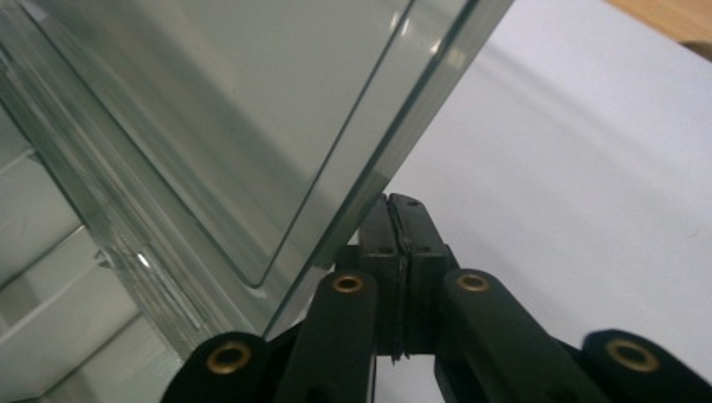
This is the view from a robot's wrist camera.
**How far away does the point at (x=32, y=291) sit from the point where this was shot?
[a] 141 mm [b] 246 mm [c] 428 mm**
[a] 141 mm

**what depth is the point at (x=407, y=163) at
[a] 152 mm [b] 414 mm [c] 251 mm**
[a] 152 mm

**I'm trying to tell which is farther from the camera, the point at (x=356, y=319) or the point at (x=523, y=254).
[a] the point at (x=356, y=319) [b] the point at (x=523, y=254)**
[b] the point at (x=523, y=254)

